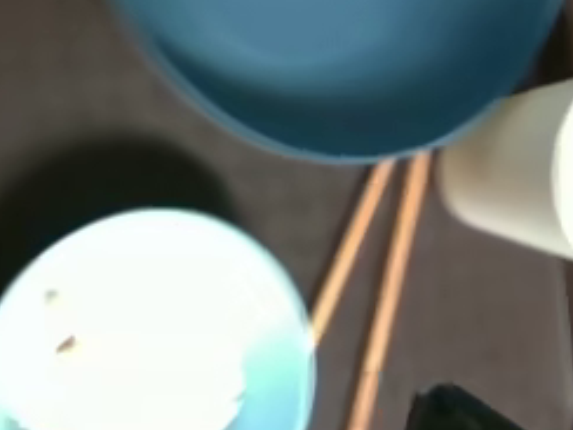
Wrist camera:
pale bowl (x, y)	[200, 261]
